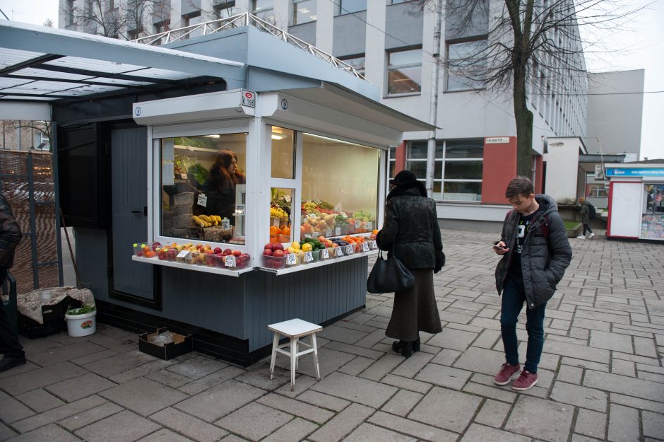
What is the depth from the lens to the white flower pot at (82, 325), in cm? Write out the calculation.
Opposite edges: (65, 320), (95, 320)
True size across the line of sight ≈ 31.9 cm
Apparent size = 95 - 65 = 30 px
Focal length ≈ 450 px
Distance from the camera = focal length × true size / apparent size = 450 × 31.9 / 30 = 478.5 cm
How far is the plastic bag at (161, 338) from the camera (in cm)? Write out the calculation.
Opposite edges: (152, 343), (173, 334)
True size across the line of sight ≈ 22.2 cm
Apparent size = √((173 - 152)² + (343 - 334)²) = 23 px
Distance from the camera = focal length × true size / apparent size = 450 × 22.2 / 23 = 434.3 cm
